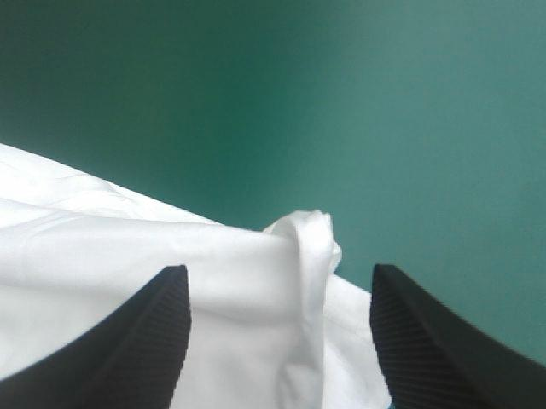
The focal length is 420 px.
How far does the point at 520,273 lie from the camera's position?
225mm

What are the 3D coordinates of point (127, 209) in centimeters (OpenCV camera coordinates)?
(-8.9, 1.5, 26.0)

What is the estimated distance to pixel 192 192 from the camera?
0.262 meters

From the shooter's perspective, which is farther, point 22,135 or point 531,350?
point 22,135

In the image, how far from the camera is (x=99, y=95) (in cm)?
29.2

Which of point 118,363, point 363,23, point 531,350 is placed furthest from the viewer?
point 363,23

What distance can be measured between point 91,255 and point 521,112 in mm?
265

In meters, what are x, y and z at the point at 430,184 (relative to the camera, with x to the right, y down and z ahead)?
(0.092, 0.000, 0.246)

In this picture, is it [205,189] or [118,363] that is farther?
[205,189]

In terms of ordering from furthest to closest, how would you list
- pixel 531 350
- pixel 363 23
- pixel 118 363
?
pixel 363 23
pixel 531 350
pixel 118 363

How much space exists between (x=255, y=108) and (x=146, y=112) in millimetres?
74

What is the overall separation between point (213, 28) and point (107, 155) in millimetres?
114

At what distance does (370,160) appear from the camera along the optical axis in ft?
0.835

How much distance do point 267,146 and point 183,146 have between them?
0.054 m

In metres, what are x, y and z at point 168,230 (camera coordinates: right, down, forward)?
(-0.061, 0.027, 0.248)

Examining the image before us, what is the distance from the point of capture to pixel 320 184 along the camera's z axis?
25.4 cm

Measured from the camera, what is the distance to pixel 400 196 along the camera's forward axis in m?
0.245

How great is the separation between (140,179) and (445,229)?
18.6 cm

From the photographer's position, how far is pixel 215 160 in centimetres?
26.6

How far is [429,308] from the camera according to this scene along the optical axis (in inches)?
3.64

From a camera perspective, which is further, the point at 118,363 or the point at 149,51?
the point at 149,51

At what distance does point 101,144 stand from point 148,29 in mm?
91

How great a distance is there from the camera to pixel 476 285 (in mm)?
225
